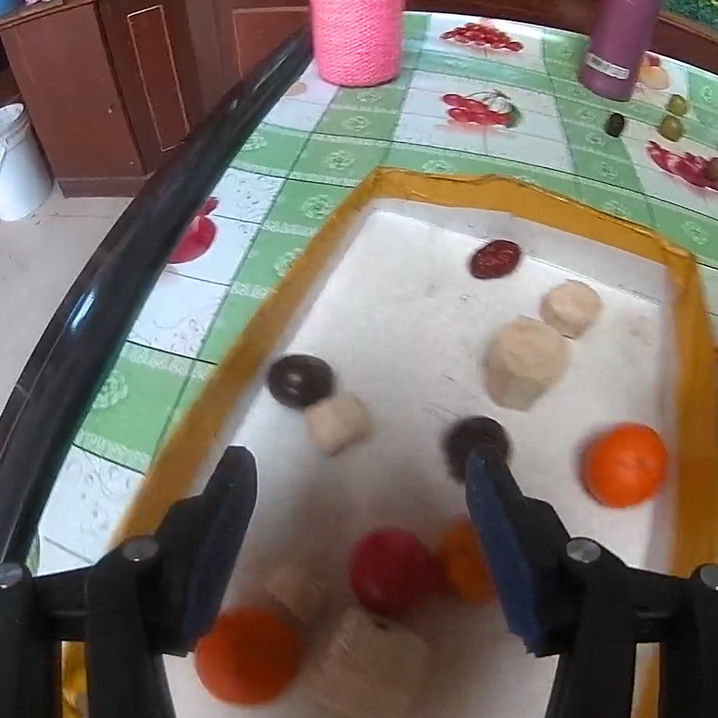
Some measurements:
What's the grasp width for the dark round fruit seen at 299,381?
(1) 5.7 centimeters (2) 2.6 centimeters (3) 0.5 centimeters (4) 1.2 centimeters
2
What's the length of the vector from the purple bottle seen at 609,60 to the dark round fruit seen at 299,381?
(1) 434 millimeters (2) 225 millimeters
1
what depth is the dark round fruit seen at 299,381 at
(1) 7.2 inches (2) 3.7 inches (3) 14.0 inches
1
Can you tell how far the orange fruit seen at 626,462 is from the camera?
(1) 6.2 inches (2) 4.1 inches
1
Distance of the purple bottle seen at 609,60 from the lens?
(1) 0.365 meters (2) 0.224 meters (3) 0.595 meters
1
